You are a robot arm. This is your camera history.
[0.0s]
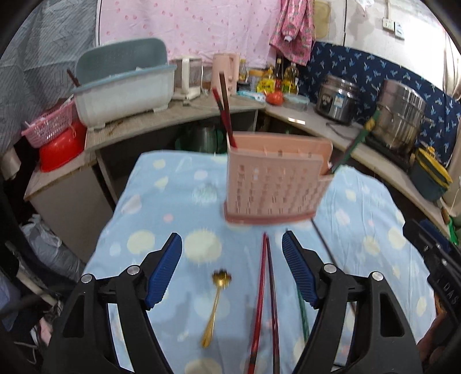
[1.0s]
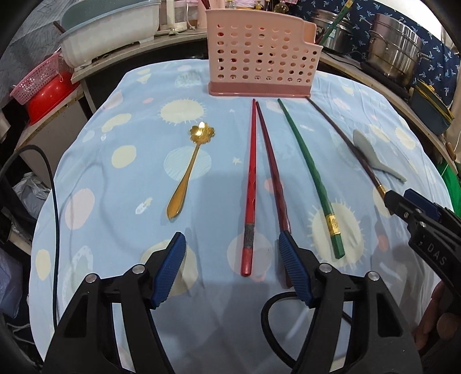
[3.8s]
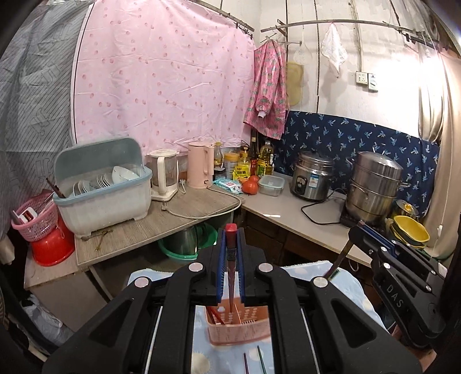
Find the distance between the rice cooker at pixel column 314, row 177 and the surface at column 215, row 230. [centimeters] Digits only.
63.9
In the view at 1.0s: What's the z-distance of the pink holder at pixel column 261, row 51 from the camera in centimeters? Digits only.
19.9
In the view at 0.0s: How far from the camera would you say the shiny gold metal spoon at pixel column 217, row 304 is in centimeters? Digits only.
20.2
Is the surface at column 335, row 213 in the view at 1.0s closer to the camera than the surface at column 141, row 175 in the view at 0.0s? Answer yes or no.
yes
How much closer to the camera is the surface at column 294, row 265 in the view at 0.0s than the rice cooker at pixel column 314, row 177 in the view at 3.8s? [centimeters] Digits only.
80.7
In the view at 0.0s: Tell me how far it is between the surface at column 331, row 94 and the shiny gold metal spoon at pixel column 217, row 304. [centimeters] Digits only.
101.9
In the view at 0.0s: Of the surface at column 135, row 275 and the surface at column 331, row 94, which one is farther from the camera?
surface at column 331, row 94
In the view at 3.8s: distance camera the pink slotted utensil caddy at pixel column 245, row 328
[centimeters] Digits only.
25.3
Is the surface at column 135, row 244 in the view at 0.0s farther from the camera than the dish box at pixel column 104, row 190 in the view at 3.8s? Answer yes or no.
no
